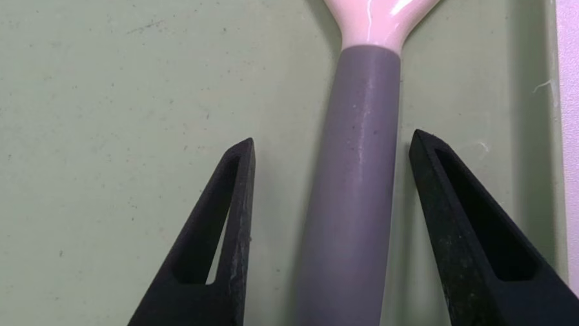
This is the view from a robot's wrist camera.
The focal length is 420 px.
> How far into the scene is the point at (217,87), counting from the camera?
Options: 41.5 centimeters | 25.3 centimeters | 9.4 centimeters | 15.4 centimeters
15.4 centimeters
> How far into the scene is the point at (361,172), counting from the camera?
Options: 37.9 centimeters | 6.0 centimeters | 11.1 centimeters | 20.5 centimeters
11.1 centimeters
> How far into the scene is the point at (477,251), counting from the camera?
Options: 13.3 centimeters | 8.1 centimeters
8.1 centimeters
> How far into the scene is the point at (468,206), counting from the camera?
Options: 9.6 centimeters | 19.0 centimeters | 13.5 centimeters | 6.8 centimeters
9.6 centimeters
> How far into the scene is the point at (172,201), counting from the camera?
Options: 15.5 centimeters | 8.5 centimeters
15.5 centimeters
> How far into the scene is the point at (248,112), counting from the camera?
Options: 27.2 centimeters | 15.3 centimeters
15.3 centimeters
